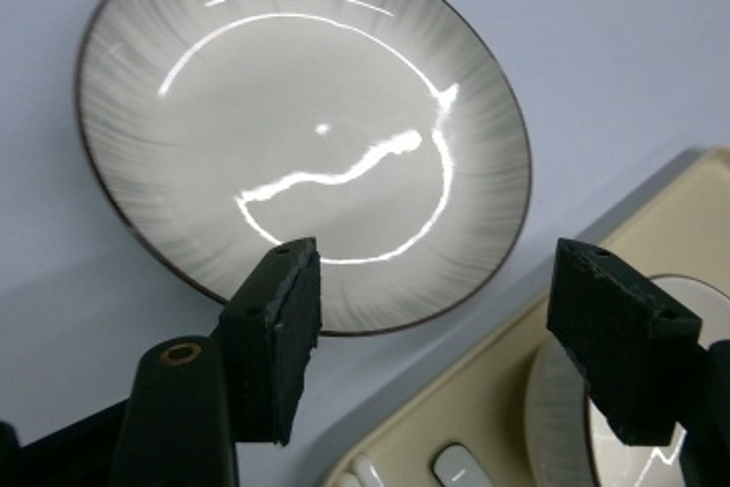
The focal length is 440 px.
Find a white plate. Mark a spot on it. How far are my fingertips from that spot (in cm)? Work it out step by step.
Where the fingertips would meet: pixel (435, 272), depth: about 11.4 cm
White plate: pixel (303, 153), depth: about 19.1 cm
Ahead = object depth - fingertip depth = 19.1 - 11.4 = 7.7 cm
Right of the fingertips: about -5.1 cm
Down from the fingertips: about -4.7 cm
Straight-line distance = sqrt(ahead^2 + right^2 + down^2) = sqrt(7.7^2 + (-5.1)^2 + (-4.7)^2) = 10.4 cm
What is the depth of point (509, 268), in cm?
22.6
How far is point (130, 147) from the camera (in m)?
0.15
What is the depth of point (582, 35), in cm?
32.1
